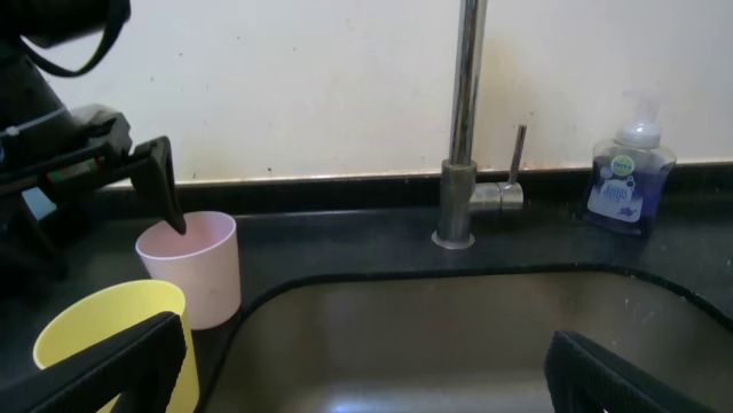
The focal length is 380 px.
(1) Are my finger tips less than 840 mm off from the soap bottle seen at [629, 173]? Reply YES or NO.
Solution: YES
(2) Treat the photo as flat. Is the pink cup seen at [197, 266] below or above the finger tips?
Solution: above
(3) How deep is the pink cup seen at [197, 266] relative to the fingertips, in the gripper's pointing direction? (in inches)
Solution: 5.9 in
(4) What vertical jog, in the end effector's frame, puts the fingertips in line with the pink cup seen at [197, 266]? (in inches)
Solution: down: 3.7 in
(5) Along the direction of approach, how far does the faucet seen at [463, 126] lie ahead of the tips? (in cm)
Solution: 28.4 cm
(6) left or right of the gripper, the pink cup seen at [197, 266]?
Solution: left
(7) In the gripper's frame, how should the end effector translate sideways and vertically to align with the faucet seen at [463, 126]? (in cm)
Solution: right: 8.9 cm, then down: 2.7 cm
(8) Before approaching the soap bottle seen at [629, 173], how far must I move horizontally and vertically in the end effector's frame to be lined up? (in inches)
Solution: right: 10.8 in, then down: 3.1 in
